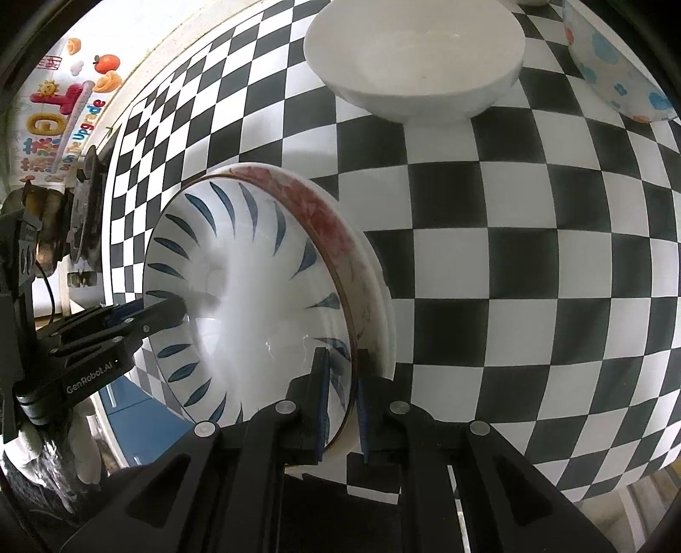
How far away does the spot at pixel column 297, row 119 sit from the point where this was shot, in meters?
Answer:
The depth is 0.17 meters.
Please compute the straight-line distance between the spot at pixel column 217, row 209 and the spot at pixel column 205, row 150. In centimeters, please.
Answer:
I get 11 centimeters.
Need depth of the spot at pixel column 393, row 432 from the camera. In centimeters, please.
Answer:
7 centimeters.
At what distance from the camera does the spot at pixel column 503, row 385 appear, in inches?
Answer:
It's about 5 inches away.
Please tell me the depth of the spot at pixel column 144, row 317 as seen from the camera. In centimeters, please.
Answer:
17 centimeters, roughly.
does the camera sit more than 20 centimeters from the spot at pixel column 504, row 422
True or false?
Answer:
false
